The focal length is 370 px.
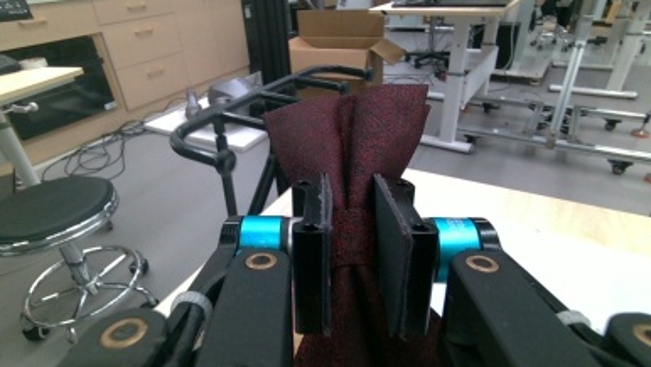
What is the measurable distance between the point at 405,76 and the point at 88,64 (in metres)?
2.349

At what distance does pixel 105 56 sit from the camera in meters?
2.254

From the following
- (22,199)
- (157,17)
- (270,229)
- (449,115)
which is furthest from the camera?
(157,17)

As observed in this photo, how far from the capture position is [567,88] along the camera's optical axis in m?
1.726

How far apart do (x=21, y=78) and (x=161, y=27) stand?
156.4 cm

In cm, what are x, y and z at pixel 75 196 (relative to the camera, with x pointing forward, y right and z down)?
(94.1, -66.0, 3.3)

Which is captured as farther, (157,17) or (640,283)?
(157,17)

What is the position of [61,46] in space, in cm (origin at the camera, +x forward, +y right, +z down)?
(203.3, -149.9, -78.1)

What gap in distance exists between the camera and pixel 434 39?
11.811 feet

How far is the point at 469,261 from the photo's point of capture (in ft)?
0.240

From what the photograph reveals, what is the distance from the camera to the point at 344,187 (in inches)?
5.10

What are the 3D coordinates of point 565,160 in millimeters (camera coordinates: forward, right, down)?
(1796, 1164, -110)

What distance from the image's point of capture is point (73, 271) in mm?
1058

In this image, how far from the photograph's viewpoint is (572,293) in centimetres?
33.9

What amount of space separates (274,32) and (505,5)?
1053 mm

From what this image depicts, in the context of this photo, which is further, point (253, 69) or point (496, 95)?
point (253, 69)

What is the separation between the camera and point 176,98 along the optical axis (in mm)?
2768

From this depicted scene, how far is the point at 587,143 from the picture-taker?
1774 mm

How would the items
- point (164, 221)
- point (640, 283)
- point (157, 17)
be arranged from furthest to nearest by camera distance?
point (157, 17), point (164, 221), point (640, 283)

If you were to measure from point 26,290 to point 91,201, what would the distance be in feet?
2.000

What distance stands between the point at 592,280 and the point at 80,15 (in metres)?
2.630

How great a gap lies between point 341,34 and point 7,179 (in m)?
1.911

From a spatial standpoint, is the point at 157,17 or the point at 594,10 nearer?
the point at 594,10
